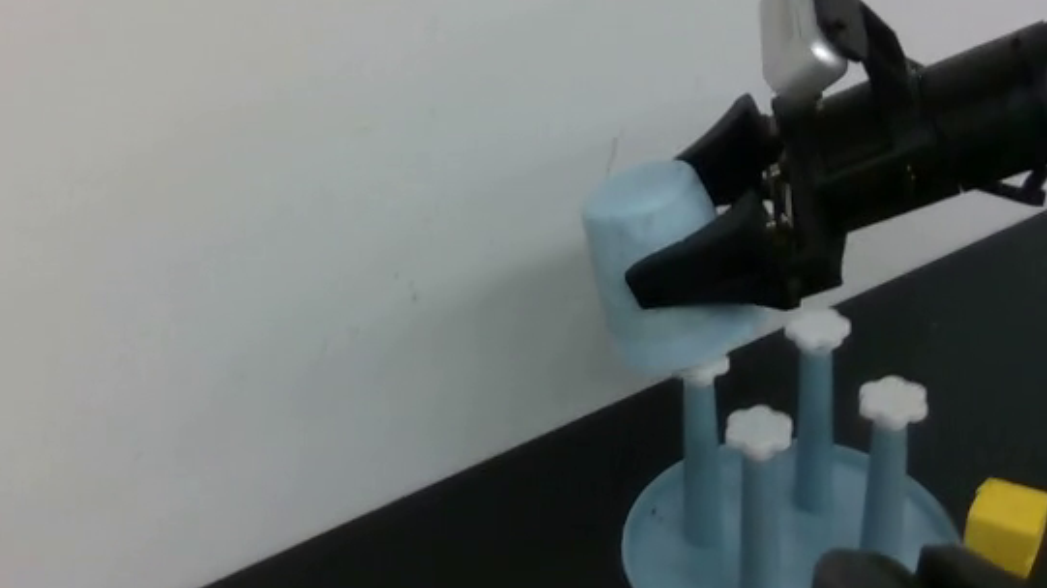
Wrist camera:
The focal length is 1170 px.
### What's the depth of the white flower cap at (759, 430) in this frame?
about 23.5 inches

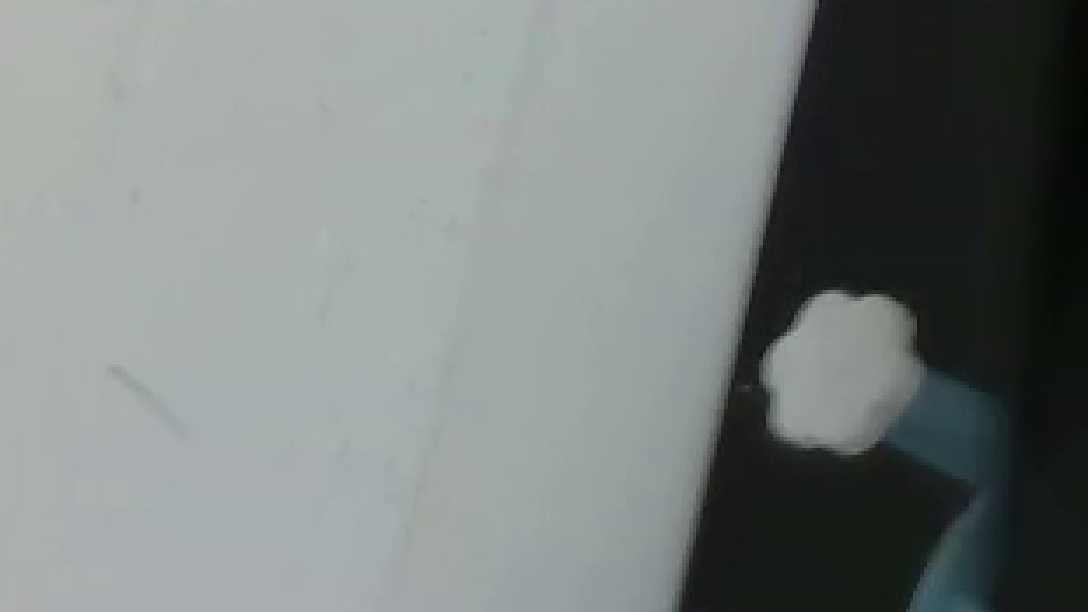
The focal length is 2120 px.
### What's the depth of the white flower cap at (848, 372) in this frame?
about 16.6 inches

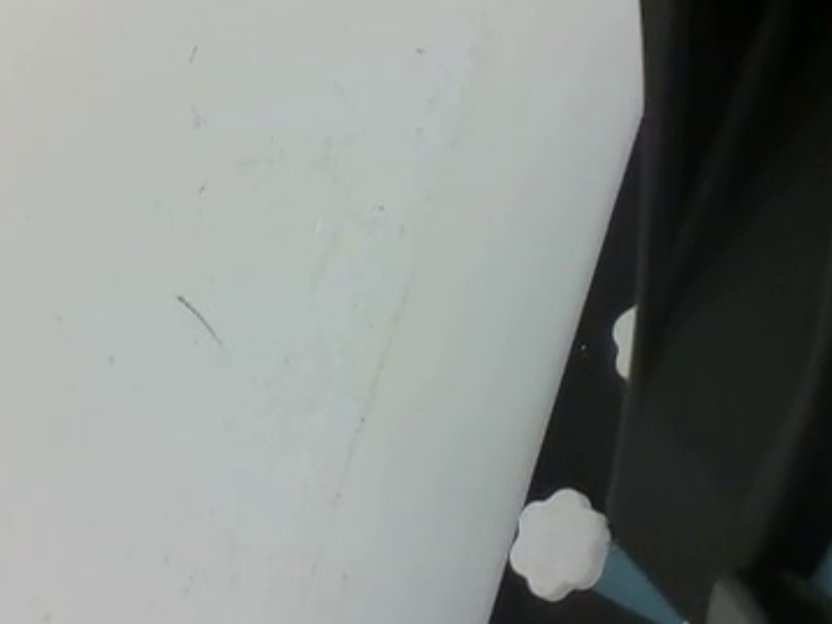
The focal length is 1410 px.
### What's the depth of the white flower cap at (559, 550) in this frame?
about 15.9 inches

